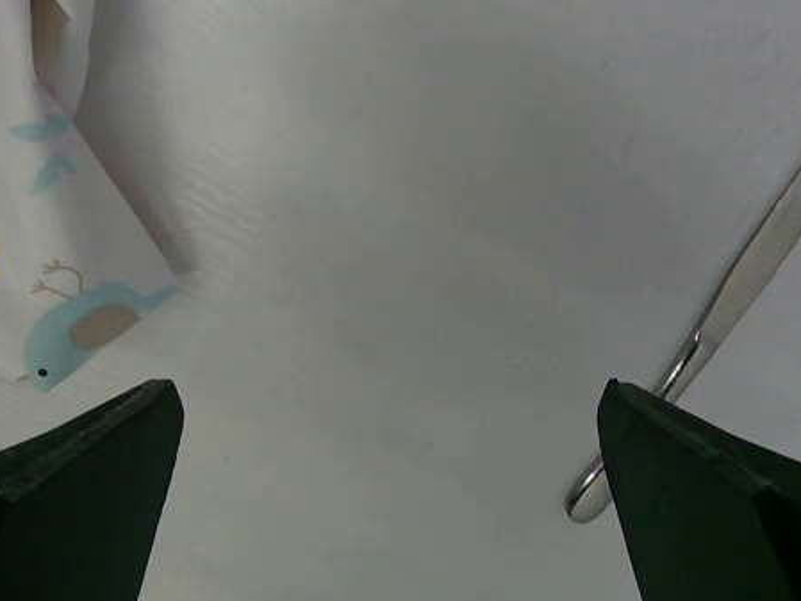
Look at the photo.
The gap between the jaw tips and the silver knife at (785,223) is about 19.3 centimetres.
